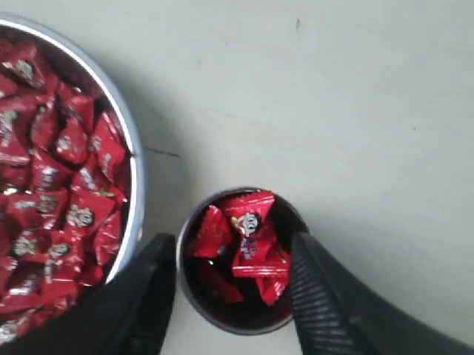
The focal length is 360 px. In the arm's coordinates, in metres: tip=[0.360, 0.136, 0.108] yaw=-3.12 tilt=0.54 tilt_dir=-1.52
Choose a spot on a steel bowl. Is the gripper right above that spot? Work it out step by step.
Steel bowl: pixel (76, 66)
Where the gripper would land: (234, 249)
Offset right in the image ≈ -0.104 m
Offset up in the image ≈ 0.112 m
Image right, in the arm's axes = (cos(yaw), sin(yaw)) = (cos(-3.12), sin(-3.12)) = (-1.000, -0.022)
Image up, in the arm's axes = (-sin(yaw), cos(yaw)) = (0.022, -1.000)
Move = offset right × image right + offset up × image up = -0.104 × (-1.000, -0.022) + 0.112 × (0.022, -1.000) = (0.106, -0.110) m
Target = tip + move = (0.360, 0.136) + (0.106, -0.110) = (0.466, 0.026) m
Length of the move = √(0.106² + (-0.110)²) = 0.153 m
Lined up (within 0.02 m)? 0.153 ≥ 0.02, so no
